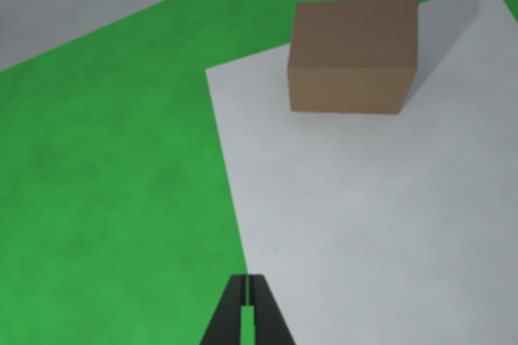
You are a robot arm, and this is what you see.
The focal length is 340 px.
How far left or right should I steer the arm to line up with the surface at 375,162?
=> Something like 0.140 m right.
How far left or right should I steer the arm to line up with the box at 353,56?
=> Something like 0.104 m right.
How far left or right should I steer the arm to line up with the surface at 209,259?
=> Something like 0.042 m left.
